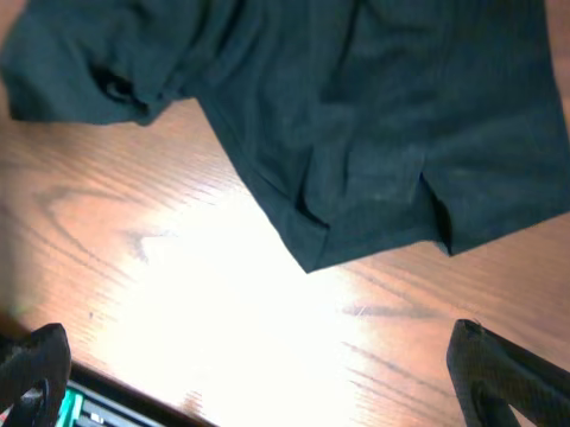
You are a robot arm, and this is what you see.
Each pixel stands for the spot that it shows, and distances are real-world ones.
Let me check the distance from pixel (61,157) to pixel (244,87). Answer: approximately 0.206 m
distance camera pixel (77,392) Answer: approximately 0.401 m
Camera distance of pixel (501,21)? Answer: approximately 0.304 m
How far into the scene is pixel (340,169), counting from the camera? Answer: approximately 0.335 m
how far apart pixel (340,169) and pixel (501,21) Answer: approximately 0.163 m
I'd like the distance from the camera to pixel (244,87). Answer: approximately 0.335 m
For this image, determine the depth of pixel (507,355). Answer: approximately 0.078 m
What's the depth to pixel (403,30)? Answer: approximately 0.314 m
